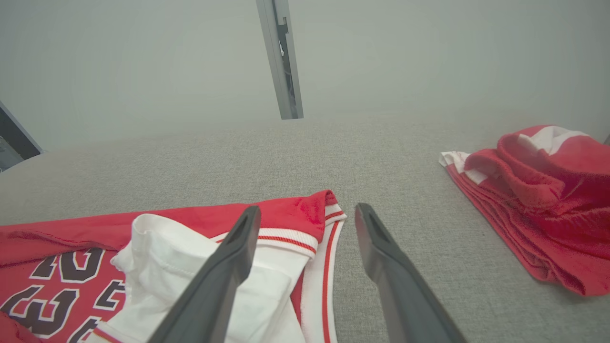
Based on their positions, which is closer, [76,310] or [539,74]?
[76,310]

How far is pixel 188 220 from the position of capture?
22.1cm

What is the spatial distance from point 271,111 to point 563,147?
64.6 centimetres

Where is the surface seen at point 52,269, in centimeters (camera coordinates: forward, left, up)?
(20.9, 23.5, -7.4)

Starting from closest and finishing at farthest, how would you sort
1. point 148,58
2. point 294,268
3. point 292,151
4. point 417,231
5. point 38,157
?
point 294,268
point 417,231
point 292,151
point 38,157
point 148,58

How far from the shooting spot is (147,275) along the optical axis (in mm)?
159

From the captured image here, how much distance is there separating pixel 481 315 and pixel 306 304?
114 mm

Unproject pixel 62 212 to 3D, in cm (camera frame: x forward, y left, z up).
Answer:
(28.2, 30.2, -2.8)

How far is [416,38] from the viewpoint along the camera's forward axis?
568 mm

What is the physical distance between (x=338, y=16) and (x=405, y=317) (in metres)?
0.672

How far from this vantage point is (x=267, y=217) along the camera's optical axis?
0.652 feet

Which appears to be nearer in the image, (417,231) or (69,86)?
(417,231)

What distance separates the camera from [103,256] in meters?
0.209

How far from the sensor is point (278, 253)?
6.75 inches

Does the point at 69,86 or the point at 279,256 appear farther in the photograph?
the point at 69,86

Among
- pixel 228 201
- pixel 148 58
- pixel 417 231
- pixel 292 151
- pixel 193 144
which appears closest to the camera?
pixel 417 231

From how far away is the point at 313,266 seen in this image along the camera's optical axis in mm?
182

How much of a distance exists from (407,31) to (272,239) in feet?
2.081

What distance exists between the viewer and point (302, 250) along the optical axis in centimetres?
17.0

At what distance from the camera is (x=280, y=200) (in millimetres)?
220

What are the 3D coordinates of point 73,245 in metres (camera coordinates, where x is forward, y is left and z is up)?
(0.209, 0.213, -0.050)

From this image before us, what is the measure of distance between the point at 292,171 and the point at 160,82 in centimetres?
65.5

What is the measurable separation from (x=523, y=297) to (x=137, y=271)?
266 millimetres
